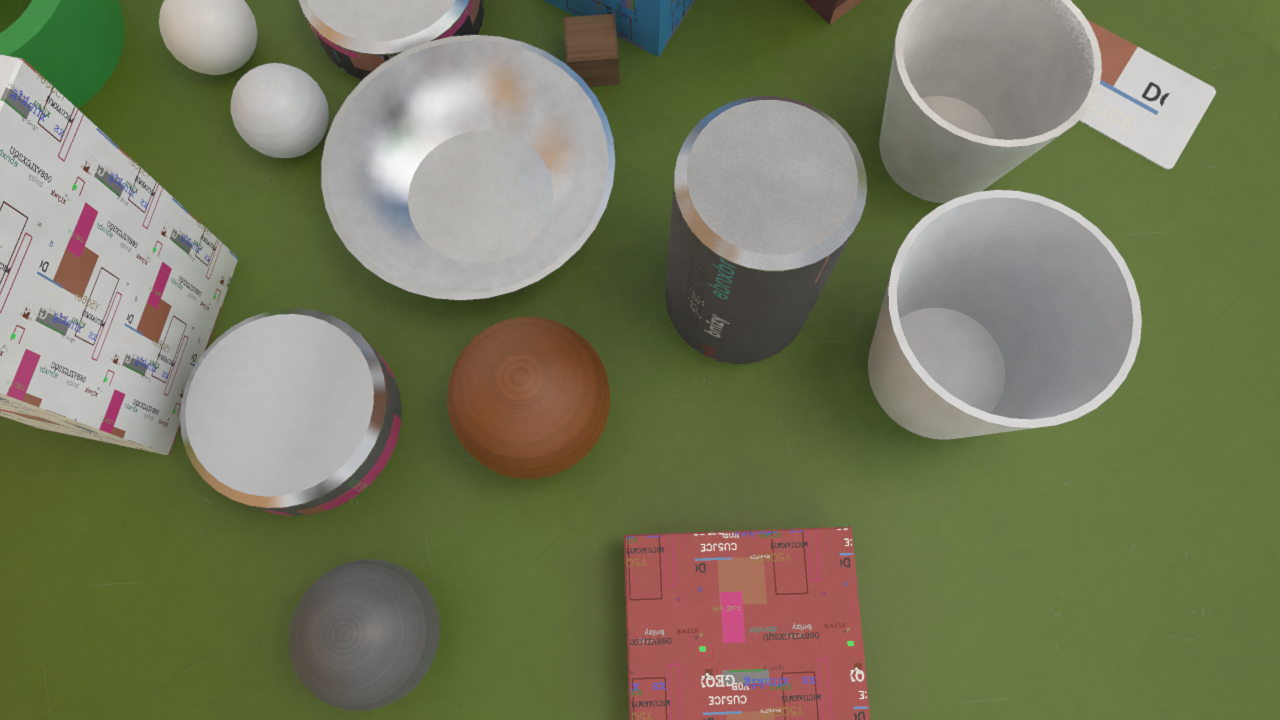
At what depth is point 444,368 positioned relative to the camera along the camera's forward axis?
0.42 m

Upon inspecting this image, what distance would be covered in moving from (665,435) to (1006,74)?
0.23 meters

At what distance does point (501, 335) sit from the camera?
14.35 inches

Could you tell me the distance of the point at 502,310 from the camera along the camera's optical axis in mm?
430

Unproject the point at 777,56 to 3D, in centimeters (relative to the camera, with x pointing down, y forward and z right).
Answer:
(-15.3, 46.8, 6.9)

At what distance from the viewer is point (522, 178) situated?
44.5 centimetres

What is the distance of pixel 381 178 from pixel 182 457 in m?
0.15

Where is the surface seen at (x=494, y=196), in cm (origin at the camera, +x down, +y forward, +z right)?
(-7.8, 44.2, -6.9)

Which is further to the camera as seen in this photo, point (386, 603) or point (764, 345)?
point (764, 345)

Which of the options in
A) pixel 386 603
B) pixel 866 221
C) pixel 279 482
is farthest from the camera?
pixel 866 221

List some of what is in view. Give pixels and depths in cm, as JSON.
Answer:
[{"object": "cube", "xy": [593, 48], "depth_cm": 44.1}, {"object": "cup", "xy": [982, 90], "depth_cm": 44.5}]

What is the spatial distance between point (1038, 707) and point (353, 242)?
34.7 cm

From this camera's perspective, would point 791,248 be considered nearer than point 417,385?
Yes

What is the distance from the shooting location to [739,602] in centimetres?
36.7

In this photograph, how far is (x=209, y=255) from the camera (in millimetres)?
411

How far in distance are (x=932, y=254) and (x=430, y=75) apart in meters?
0.24

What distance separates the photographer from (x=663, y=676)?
0.36 metres

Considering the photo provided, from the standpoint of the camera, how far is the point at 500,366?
1.163 feet
